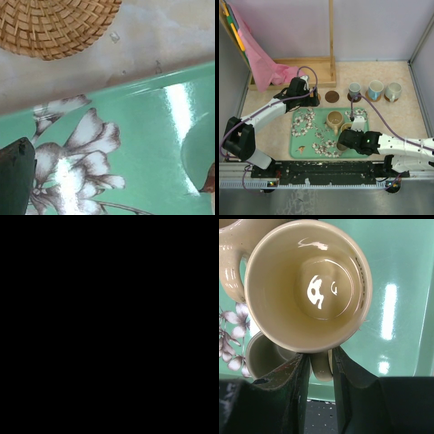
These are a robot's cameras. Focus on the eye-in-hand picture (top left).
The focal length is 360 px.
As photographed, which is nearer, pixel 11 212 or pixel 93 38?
pixel 11 212

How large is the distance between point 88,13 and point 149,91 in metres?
0.067

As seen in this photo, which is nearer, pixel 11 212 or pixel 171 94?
pixel 11 212

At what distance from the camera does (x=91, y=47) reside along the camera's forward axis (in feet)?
0.786

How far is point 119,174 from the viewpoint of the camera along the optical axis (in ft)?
0.831

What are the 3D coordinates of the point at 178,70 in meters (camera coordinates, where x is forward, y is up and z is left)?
(0.239, 0.025, -0.049)

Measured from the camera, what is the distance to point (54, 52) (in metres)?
0.229

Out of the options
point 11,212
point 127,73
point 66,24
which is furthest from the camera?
point 127,73

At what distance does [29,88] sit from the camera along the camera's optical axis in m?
0.236

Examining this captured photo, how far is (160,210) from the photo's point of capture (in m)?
0.263

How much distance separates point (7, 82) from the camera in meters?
0.233

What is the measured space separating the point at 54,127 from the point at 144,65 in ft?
0.246

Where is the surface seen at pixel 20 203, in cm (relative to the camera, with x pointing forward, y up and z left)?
(13.5, -3.6, 3.2)

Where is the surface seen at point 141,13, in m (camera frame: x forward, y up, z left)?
(0.242, 0.065, -0.023)

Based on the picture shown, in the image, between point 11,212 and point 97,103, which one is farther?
point 97,103

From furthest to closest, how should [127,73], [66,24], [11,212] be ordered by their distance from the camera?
1. [127,73]
2. [66,24]
3. [11,212]

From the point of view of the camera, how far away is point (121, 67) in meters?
0.246

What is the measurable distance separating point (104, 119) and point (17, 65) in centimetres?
6.7

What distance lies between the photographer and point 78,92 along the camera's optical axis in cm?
24.3

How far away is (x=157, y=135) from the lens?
254 mm

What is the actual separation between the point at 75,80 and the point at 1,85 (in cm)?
4.8

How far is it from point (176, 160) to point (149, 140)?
0.027m

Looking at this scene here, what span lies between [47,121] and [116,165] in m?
0.058
